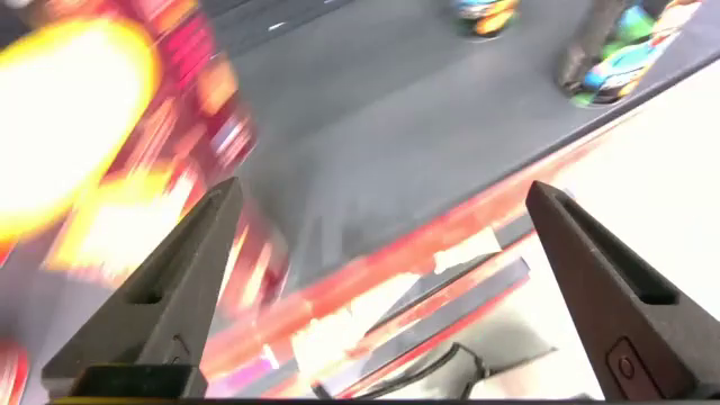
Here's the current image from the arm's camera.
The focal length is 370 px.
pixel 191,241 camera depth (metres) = 0.10
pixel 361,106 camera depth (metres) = 0.39
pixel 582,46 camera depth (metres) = 0.34
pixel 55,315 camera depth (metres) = 0.32
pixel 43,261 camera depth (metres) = 0.34
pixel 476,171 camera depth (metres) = 0.34
